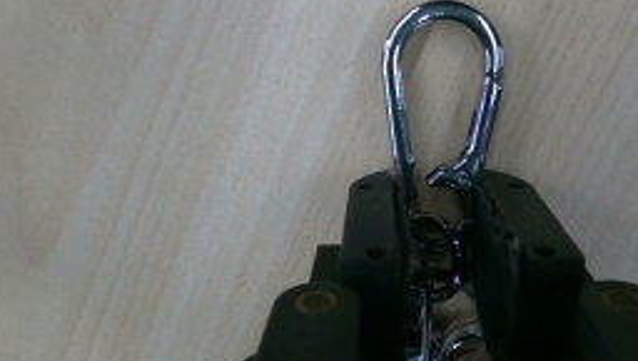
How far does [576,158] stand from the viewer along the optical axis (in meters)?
0.100

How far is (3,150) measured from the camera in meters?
0.132

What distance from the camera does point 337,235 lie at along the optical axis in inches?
4.58

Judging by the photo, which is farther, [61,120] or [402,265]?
[61,120]

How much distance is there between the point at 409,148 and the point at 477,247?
0.022m

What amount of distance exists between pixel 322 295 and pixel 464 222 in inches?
1.27

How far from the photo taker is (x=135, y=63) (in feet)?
0.389

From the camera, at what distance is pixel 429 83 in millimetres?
104

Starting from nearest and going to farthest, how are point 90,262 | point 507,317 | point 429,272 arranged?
point 507,317, point 429,272, point 90,262

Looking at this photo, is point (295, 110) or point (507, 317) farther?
point (295, 110)

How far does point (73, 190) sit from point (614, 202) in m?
0.117

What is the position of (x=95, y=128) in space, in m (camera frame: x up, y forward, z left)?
(0.011, 0.125, 0.047)

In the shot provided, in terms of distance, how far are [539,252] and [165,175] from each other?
84mm

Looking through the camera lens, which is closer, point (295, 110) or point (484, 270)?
point (484, 270)

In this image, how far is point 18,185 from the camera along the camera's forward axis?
133 millimetres

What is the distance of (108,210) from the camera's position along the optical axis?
5.07 inches

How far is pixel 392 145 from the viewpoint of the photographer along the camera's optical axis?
0.338ft

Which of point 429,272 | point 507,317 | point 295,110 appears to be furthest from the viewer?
point 295,110

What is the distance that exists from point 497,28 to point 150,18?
7.0cm

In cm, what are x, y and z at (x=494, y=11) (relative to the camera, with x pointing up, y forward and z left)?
(3.2, 9.8, -3.3)

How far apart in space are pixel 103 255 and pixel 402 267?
8.5 cm

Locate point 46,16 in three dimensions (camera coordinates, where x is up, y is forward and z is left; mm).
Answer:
(34, 121, 56)

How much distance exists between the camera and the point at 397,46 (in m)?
0.101
